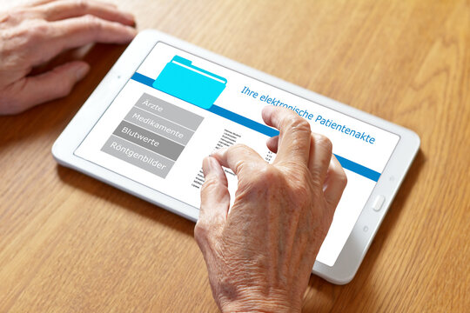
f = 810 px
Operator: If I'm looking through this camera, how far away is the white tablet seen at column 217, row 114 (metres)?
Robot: Around 0.633 metres
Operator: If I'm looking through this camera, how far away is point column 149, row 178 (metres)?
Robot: Around 0.608 metres
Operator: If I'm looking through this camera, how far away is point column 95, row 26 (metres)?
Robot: Around 0.678 metres
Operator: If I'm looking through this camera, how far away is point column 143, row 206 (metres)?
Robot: Around 0.608 metres
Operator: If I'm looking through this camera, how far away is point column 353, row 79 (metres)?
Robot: Around 0.670 metres
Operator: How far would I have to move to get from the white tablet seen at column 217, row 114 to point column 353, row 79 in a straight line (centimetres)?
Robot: Around 12.2 centimetres
